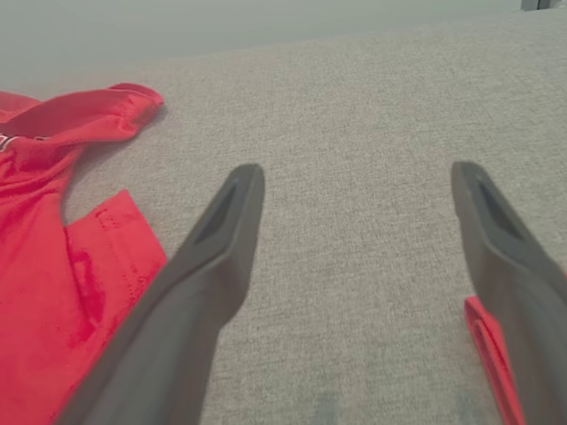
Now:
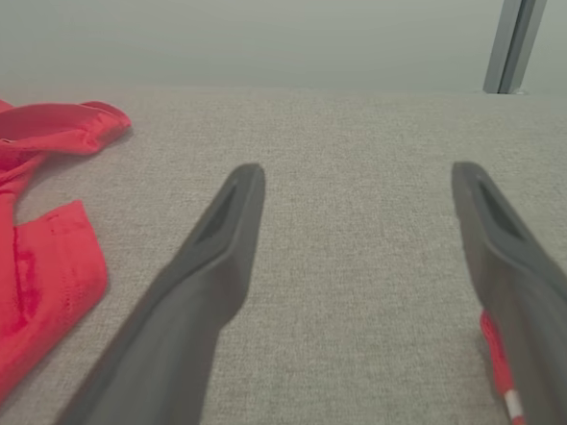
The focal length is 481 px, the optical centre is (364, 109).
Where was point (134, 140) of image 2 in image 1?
[170, 118]
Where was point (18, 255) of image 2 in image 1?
[73, 257]
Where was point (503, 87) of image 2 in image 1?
[543, 1]
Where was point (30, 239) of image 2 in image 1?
[82, 239]
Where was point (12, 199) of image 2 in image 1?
[58, 198]
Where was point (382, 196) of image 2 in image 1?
[444, 139]
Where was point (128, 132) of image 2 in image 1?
[162, 110]
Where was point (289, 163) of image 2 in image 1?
[336, 118]
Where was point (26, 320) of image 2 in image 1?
[93, 326]
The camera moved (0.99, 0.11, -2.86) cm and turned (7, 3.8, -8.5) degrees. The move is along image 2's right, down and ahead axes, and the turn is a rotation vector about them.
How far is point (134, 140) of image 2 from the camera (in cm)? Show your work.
Match in image 1: (170, 118)
Lens distortion: small
Corrected for the turn = (170, 118) rotated by (-7, -3.8, 8.5) degrees = (127, 146)
Shift in x = 127 - 134 = -7 px, too small to triangulate
Depth ~ 33.2 cm
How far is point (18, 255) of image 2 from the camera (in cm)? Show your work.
Match in image 1: (73, 257)
Lens distortion: too large to triangulate
Depth ~ 22.0 cm
